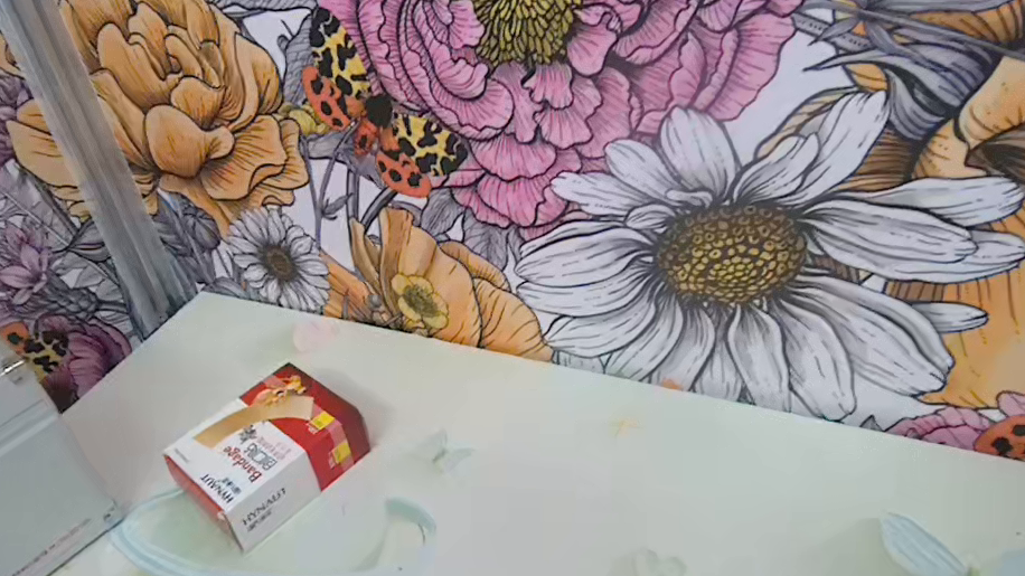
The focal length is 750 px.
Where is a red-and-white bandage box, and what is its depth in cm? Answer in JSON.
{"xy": [274, 449], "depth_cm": 59.4}
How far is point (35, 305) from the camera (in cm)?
76.5
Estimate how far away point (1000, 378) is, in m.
0.508
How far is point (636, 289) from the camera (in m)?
0.599
